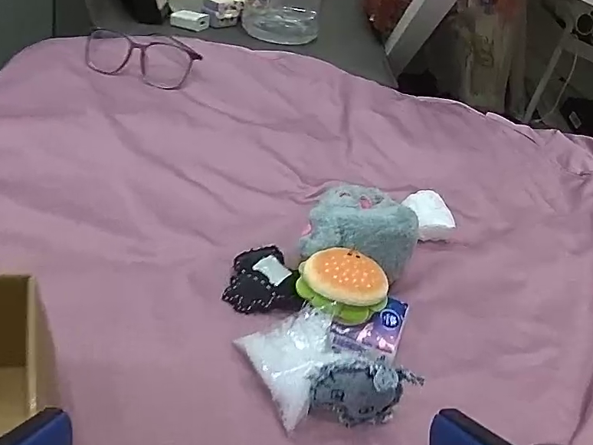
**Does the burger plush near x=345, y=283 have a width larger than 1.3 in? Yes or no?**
Yes.

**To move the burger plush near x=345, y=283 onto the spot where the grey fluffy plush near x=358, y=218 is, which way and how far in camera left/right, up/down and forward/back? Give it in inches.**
0.6 in right, 1.9 in up and 1.4 in forward.

